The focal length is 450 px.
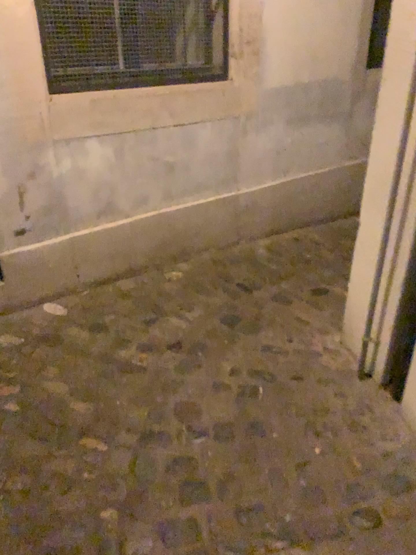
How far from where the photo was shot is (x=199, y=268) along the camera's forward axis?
2611 mm

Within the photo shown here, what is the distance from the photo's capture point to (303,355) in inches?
75.0

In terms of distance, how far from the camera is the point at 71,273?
89.4 inches

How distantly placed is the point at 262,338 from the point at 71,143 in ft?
4.02

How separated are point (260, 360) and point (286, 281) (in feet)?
2.38

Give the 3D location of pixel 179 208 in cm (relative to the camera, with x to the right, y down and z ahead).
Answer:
(-15, -36, 257)

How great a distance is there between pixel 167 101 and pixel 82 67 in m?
0.44

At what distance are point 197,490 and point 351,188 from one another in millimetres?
2841

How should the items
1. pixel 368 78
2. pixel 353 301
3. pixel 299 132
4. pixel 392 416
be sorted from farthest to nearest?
pixel 368 78 > pixel 299 132 > pixel 353 301 > pixel 392 416

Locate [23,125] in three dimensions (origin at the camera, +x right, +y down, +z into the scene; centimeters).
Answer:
(-76, -61, 189)

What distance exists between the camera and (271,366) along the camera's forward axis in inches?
72.9

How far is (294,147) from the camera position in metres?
3.00

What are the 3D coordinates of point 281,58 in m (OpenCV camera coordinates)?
(0.44, -1.25, 2.66)

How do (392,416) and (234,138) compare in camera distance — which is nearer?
(392,416)

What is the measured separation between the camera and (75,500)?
53.0 inches

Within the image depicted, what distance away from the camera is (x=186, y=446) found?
1508 millimetres

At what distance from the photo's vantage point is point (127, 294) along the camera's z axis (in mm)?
2324

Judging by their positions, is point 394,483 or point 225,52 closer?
point 394,483

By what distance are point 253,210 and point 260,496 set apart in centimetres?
193

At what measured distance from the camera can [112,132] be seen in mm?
2156

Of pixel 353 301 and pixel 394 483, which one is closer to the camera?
pixel 394 483

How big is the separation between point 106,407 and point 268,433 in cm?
60

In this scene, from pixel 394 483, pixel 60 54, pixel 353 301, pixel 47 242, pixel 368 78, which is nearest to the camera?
pixel 394 483
